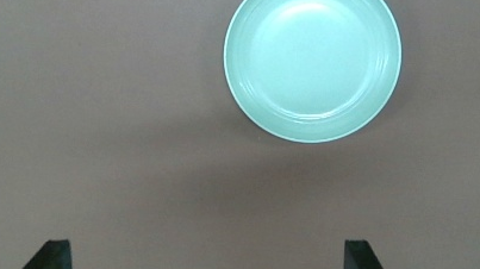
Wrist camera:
L/R offset from the gripper to the green plate @ (312, 43) (inches) = right 3.7
the green plate @ (312, 43) vertical displacement from fingertip boresight, wrist camera (inches) = up 2.6
measured depth of the green plate @ (312, 43) (inches) = 20.9
